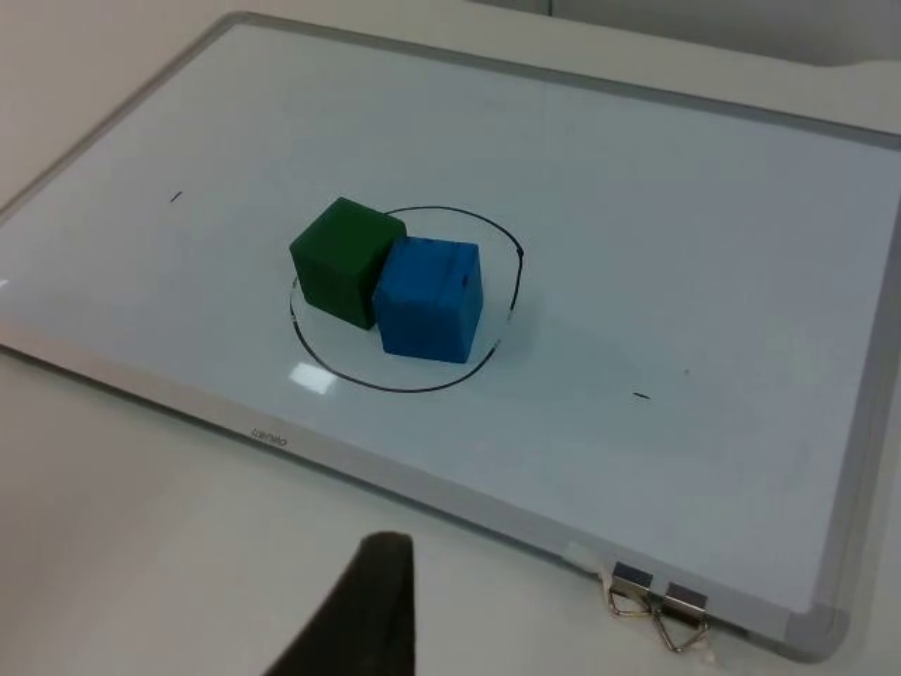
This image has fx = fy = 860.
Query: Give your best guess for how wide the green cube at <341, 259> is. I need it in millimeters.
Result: About 54 millimeters
